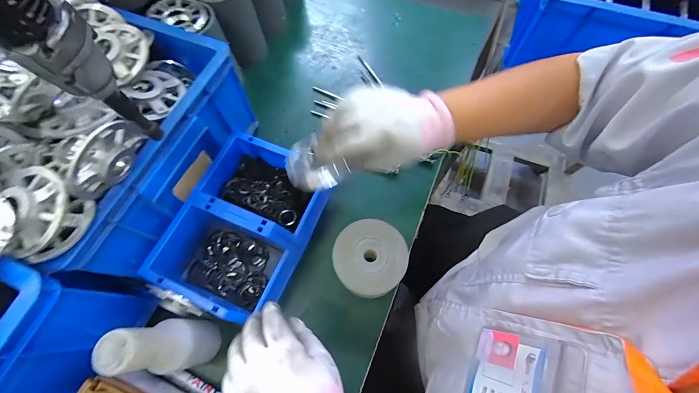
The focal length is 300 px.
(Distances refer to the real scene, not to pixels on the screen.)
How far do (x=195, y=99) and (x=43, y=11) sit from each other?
0.19 metres

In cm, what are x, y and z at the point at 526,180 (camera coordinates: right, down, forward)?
(76.3, -6.8, 128.9)

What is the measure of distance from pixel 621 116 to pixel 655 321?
17.6cm

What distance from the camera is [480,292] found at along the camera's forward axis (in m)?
0.29

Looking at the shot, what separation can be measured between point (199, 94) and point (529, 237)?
14.80 inches

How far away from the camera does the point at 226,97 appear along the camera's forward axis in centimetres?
40.0

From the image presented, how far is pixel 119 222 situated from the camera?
31.2 cm

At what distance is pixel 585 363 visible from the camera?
19.3cm

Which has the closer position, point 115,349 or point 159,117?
point 115,349

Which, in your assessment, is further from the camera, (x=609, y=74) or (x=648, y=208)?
(x=609, y=74)

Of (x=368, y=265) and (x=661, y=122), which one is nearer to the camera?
(x=661, y=122)

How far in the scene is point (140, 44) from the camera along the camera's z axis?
1.081ft

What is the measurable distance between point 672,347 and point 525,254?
9.6 centimetres

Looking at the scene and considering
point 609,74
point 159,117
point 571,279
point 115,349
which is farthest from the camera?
point 159,117

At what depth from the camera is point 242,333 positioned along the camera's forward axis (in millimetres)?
285

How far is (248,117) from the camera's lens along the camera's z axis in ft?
1.55

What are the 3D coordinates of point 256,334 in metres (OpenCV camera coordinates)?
(-0.084, 0.125, 0.270)

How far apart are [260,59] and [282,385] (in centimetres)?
52.0

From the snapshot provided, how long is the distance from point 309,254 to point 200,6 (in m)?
0.39

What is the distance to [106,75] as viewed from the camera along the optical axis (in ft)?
0.68

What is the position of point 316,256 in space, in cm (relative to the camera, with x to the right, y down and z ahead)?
(-4.5, 8.2, 41.1)

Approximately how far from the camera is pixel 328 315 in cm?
37.4

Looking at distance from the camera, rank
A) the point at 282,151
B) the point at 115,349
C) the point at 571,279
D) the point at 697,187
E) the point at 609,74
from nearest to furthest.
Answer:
the point at 697,187, the point at 571,279, the point at 115,349, the point at 609,74, the point at 282,151
